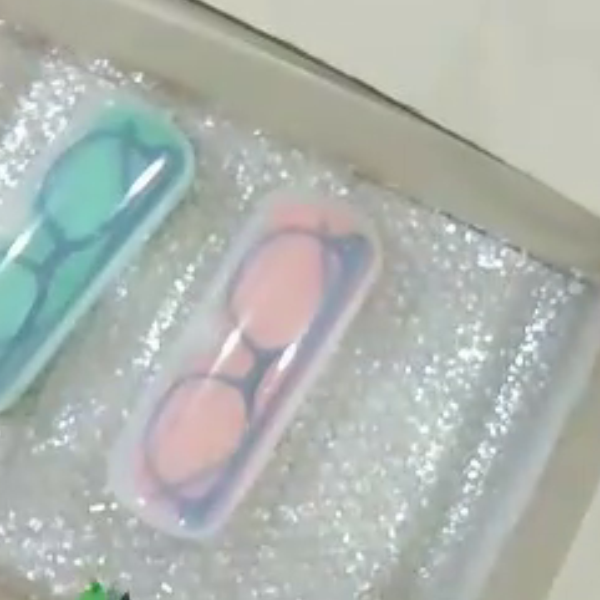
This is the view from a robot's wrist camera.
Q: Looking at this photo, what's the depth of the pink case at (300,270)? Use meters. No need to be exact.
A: approx. 0.42 m
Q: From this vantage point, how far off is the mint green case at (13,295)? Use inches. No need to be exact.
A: approx. 16 in
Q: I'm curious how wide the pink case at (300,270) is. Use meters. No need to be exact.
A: approx. 0.06 m
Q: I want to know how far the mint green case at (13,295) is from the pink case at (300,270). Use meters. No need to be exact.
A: approx. 0.14 m
